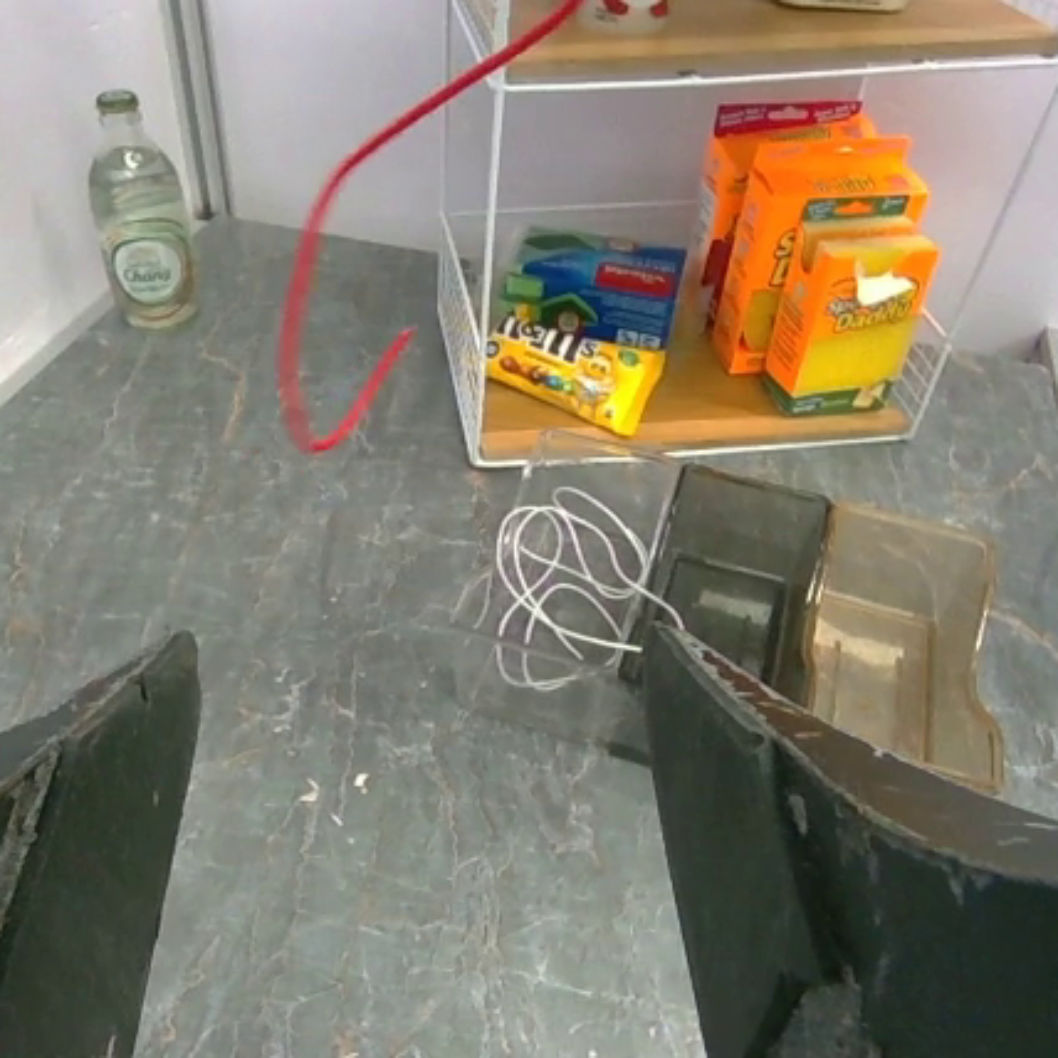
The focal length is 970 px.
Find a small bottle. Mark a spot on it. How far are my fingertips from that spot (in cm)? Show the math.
Where the fingertips would meet: at (417, 658), depth ~ 14.9 cm
Small bottle: at (134, 184), depth ~ 66.9 cm
Ahead = object depth - fingertip depth = 66.9 - 14.9 = 52.0 cm
Right of the fingertips ~ -20.4 cm
Down from the fingertips ~ -26.0 cm
Straight-line distance = sqrt(ahead**2 + right**2 + down**2) = sqrt(52.0**2 + (-20.4)**2 + (-26.0)**2) = 61.6 cm
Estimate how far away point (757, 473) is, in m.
0.622
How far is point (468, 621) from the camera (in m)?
0.536
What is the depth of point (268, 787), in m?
0.461
